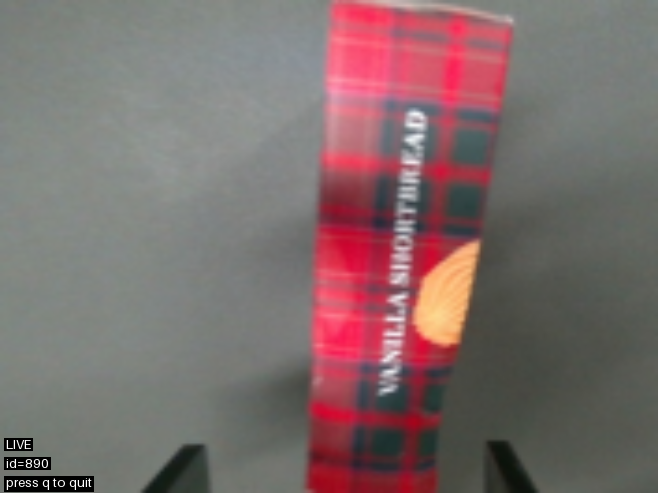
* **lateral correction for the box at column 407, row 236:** Right
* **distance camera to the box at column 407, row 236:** 11.4 centimetres
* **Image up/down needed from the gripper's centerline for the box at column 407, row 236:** Up
